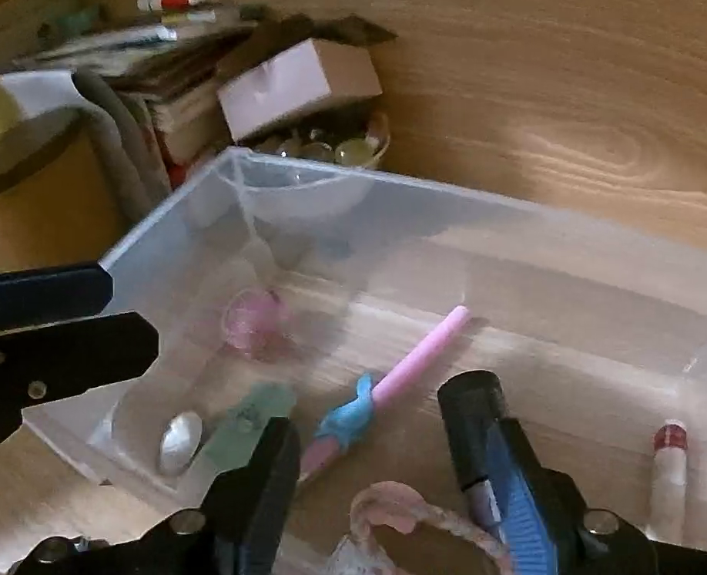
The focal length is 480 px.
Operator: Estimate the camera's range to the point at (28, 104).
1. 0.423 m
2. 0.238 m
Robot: 2. 0.238 m
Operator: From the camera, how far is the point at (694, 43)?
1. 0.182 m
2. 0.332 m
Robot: 1. 0.182 m
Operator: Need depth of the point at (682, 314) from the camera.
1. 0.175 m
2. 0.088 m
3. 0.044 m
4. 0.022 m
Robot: 1. 0.175 m
